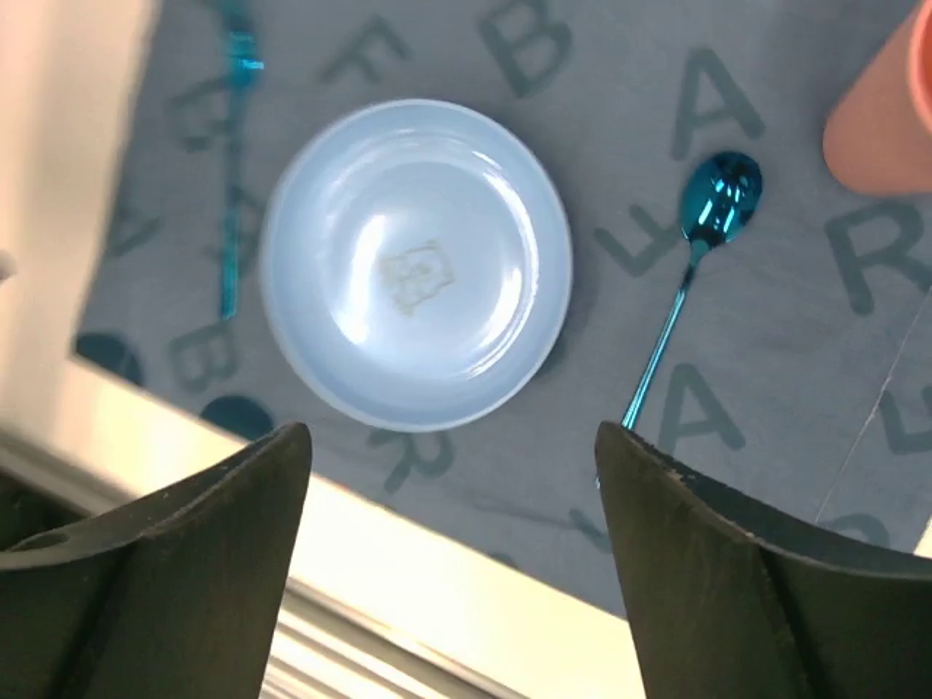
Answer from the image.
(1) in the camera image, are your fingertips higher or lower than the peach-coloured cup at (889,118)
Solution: lower
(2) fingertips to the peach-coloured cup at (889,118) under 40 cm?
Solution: yes
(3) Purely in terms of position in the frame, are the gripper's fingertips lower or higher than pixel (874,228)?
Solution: lower
